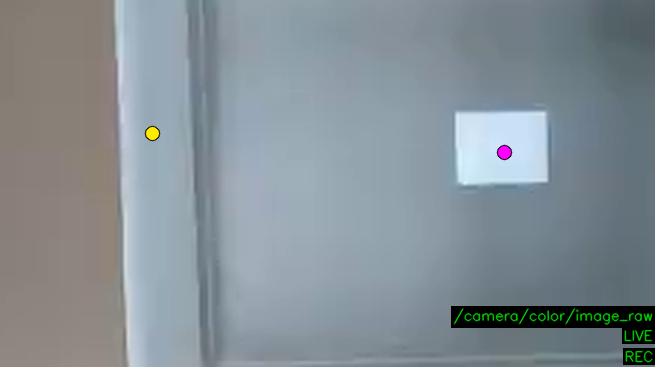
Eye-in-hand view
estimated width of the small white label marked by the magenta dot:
4.7 cm
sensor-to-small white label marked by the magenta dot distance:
54.9 cm
